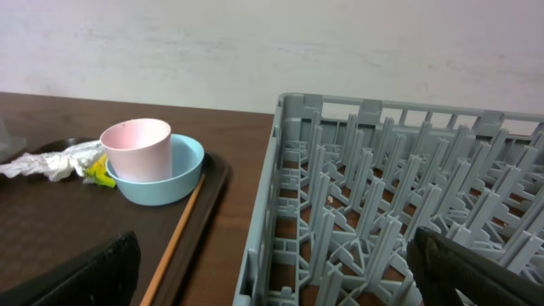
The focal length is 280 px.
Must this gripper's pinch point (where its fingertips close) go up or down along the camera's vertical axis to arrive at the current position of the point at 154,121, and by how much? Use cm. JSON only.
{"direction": "up", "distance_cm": 7.4}

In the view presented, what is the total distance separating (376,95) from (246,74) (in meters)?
0.275

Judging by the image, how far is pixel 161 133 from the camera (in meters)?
0.341

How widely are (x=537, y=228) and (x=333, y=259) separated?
0.671ft

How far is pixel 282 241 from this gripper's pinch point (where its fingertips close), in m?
0.202

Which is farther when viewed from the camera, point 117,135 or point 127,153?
point 117,135

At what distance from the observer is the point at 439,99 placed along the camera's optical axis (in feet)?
1.862

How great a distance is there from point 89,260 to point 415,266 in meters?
0.099

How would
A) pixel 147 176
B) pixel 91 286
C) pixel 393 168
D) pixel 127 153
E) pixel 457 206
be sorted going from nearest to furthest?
pixel 91 286, pixel 127 153, pixel 147 176, pixel 457 206, pixel 393 168

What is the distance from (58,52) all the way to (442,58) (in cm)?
80.0

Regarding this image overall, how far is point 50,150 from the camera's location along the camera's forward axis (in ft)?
1.378

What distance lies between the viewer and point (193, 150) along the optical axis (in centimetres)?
39.4

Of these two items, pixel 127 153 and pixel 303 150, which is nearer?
pixel 127 153

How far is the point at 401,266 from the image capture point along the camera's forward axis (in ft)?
0.909

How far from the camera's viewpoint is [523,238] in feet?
0.720

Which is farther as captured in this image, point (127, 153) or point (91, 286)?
point (127, 153)

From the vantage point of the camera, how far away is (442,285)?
0.263ft

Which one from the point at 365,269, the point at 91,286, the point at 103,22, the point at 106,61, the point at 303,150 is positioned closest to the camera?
the point at 91,286

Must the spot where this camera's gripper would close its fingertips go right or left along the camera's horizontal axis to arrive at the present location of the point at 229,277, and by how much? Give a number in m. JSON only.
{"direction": "left", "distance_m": 0.038}

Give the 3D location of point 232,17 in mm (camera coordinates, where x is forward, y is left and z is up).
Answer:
(532, 72, 260)

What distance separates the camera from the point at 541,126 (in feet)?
1.312

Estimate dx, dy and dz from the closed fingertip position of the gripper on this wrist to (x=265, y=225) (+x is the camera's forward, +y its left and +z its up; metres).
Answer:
(0.125, 0.003, -0.024)

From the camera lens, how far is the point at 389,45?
52.7cm

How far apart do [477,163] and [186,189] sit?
0.375m

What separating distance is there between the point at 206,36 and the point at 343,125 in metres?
0.326

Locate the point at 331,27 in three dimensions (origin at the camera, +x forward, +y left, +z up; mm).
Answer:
(522, -119, 236)

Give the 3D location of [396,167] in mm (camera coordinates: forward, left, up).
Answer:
(400, -185, -22)
